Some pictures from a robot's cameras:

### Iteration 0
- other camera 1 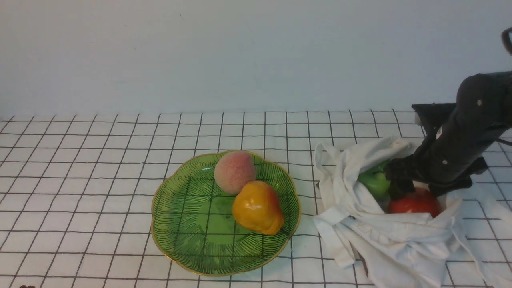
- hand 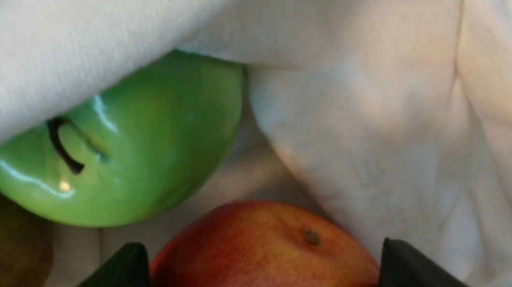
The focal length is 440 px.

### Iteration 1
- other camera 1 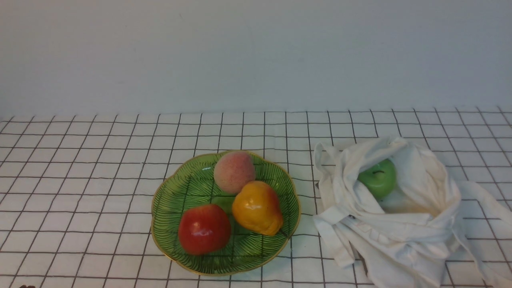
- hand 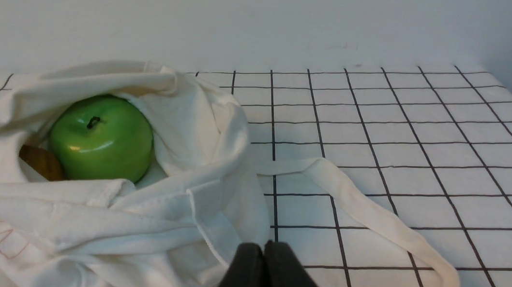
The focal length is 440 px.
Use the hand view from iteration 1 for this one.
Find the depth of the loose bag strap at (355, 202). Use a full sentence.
Measured from the camera, the loose bag strap at (355, 202) is 14.1 inches away.

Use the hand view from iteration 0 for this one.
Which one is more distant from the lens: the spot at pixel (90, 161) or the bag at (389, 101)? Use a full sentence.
In terms of distance to the camera, between the spot at pixel (90, 161) and the bag at (389, 101) the larger belongs to the bag at (389, 101).

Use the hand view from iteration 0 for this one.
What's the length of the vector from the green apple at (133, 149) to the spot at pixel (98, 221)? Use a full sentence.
A string stretched from the green apple at (133, 149) to the spot at pixel (98, 221) would measure 0.9 inches.

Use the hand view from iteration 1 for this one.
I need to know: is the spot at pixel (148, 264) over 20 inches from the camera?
Nope.

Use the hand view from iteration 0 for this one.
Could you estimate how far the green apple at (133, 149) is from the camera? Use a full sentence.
The z-distance from the camera to the green apple at (133, 149) is 3.8 inches.

